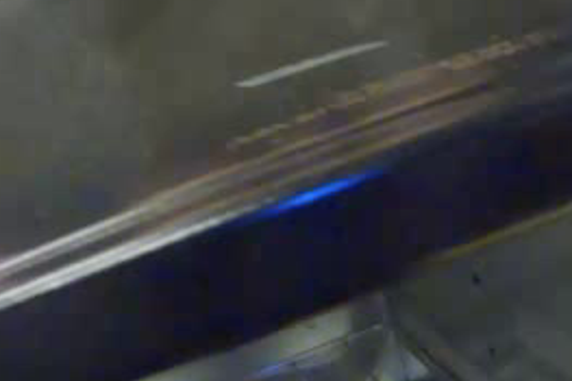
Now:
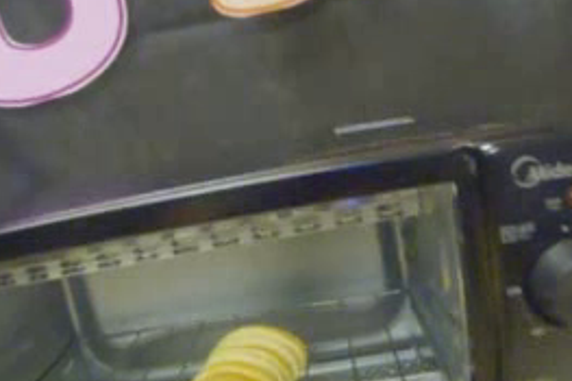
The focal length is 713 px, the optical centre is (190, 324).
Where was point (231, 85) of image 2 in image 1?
[49, 71]
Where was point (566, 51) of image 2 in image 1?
out of view
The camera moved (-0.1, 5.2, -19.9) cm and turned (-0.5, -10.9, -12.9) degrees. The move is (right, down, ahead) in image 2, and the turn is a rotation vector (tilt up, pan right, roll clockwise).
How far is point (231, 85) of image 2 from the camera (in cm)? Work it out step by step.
Match in image 1: (49, 71)
Lens distortion: too large to triangulate
Estimated depth ≈ 72.7 cm
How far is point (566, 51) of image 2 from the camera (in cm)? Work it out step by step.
Match in image 1: out of view, so can't triangulate
Estimated depth ≈ 63.3 cm
